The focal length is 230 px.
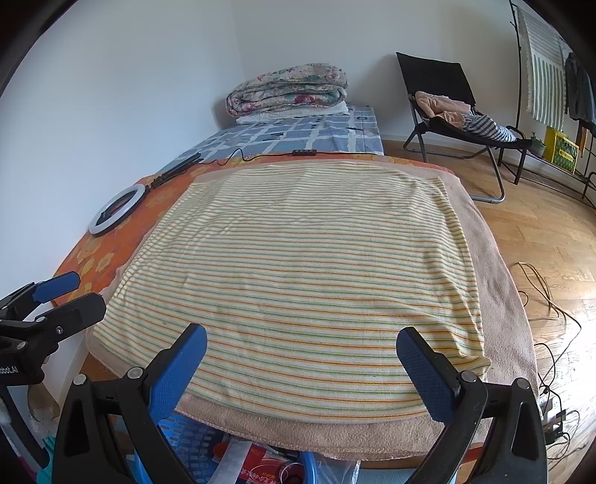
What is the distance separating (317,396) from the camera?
179mm

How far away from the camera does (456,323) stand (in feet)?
0.658

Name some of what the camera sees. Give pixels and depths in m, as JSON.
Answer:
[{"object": "basket", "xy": [186, 435], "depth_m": 0.267}]

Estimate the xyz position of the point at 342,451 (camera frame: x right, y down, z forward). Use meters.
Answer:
(0.035, 0.161, 0.138)

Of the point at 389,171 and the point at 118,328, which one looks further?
the point at 389,171

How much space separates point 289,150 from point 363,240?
1.705 ft

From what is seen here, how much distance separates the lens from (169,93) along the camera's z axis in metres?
0.795

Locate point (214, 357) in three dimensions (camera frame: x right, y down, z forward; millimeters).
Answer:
(-91, 105, 215)

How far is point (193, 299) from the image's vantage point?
270 mm

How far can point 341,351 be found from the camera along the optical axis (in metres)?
0.207

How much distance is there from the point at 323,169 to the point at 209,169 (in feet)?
1.237

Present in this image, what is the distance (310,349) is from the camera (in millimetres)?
212

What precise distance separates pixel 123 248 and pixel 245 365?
0.422m

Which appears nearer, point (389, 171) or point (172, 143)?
point (389, 171)

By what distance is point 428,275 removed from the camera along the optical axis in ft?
0.830

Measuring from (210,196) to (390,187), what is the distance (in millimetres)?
361

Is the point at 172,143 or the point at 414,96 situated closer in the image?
the point at 172,143

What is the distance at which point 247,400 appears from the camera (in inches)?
7.09
